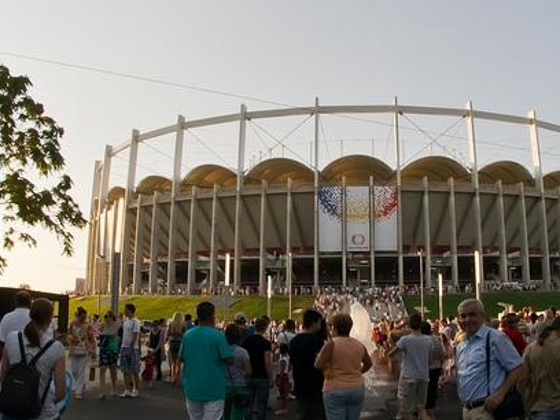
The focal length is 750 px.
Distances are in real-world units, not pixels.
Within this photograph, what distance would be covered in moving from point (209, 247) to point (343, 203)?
43.0 ft

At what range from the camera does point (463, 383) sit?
18.8 ft

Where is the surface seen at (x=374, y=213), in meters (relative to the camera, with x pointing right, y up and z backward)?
(7.42, -0.28, -57.34)

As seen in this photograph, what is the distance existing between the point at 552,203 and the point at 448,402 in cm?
4909

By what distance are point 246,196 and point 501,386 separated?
181ft

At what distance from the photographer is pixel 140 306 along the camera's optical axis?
178 feet

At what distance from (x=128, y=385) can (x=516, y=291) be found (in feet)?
131

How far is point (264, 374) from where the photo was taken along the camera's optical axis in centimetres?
1102

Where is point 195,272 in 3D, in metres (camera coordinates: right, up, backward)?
(-7.24, -5.54, -67.00)

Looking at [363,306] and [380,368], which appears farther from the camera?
[363,306]

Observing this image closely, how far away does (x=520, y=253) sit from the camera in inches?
2396

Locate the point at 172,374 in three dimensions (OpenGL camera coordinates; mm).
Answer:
(-2591, -4050, -18738)

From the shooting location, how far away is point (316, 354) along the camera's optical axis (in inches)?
360

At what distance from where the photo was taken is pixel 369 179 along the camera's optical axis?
5917cm

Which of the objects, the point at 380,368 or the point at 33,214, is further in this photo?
the point at 33,214

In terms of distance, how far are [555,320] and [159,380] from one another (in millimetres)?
15408

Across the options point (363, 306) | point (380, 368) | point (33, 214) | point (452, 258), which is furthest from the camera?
point (452, 258)

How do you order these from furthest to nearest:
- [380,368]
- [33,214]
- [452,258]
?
[452,258] > [33,214] > [380,368]

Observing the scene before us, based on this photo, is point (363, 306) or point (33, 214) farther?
point (363, 306)

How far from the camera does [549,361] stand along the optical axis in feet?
20.9

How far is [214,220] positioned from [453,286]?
1942cm

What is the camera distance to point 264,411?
1142 centimetres

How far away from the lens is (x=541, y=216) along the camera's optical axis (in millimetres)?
58537
